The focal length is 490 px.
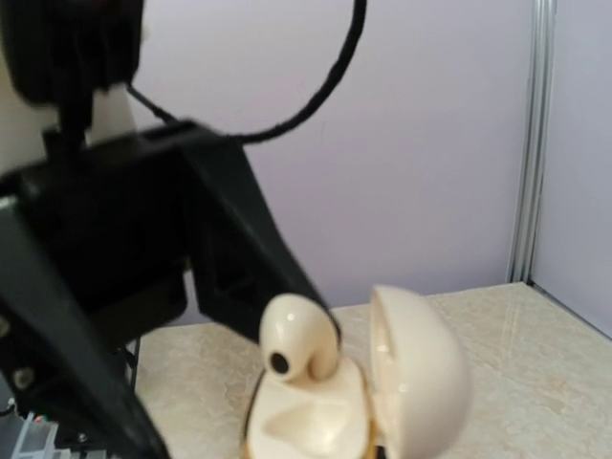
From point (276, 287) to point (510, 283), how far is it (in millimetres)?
942

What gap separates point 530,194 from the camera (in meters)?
0.890

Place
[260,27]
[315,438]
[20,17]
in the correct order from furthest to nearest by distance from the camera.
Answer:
[260,27], [20,17], [315,438]

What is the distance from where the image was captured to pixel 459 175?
2.815 feet

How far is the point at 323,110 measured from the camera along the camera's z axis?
76.0cm

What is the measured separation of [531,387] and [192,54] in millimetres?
662

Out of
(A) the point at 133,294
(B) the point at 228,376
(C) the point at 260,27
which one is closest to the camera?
(A) the point at 133,294

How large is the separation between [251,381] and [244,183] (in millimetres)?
508

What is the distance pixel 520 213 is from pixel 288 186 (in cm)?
46.8

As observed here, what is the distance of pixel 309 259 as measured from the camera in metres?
0.836

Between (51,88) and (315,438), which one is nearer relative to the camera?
(315,438)

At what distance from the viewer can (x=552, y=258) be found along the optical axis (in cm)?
87.2

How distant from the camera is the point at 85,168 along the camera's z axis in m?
0.144

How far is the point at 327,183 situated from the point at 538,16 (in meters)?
0.492

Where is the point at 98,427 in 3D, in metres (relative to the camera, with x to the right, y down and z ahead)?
(-0.050, 0.049, 0.110)

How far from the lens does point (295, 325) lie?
0.098 meters

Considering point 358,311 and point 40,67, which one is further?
point 358,311

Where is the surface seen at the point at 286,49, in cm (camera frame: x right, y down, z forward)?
(-2.2, -27.4, 71.4)

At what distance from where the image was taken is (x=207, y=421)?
1.802 feet

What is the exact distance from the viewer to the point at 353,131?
783mm

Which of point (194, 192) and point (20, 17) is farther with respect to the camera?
point (194, 192)

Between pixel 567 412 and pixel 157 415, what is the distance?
0.502 metres

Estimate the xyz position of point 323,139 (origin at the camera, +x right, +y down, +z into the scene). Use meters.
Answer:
(0.036, -0.145, 0.775)
